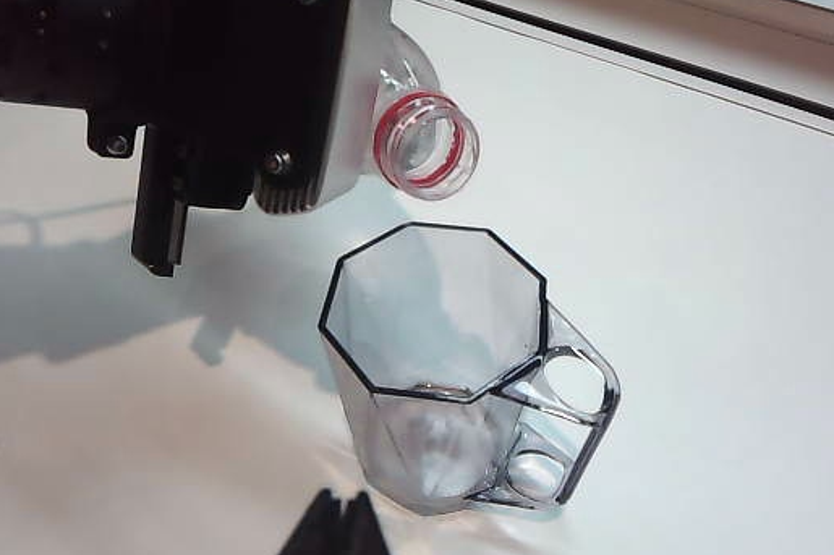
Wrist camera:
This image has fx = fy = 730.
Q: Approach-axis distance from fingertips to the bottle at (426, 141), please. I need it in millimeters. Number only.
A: 145
